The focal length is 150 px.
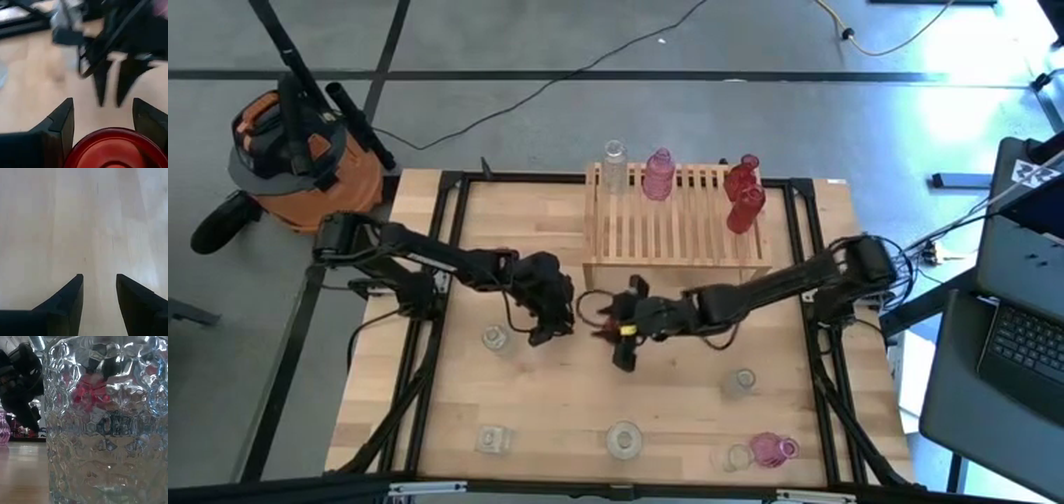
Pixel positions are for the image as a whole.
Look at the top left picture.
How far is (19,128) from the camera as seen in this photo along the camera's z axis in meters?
0.27

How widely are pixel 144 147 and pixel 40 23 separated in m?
0.46

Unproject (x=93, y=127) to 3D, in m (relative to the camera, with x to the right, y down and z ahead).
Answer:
(0.017, 0.072, 0.252)

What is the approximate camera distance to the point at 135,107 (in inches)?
3.56

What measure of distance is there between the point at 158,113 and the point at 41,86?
0.908 feet

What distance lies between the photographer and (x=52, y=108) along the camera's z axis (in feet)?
0.94

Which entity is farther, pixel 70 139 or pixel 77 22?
pixel 77 22

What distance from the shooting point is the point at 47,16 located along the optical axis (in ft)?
1.42

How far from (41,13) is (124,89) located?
345 millimetres

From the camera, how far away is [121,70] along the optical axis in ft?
0.72

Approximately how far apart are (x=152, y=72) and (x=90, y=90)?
131 millimetres

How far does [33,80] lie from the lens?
33.9 centimetres

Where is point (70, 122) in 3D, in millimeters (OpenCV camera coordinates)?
(-8, 23, 89)

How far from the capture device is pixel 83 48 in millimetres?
189

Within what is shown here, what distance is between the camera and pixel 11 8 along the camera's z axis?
560 millimetres

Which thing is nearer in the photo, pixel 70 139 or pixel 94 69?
pixel 70 139

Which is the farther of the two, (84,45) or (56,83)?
(56,83)
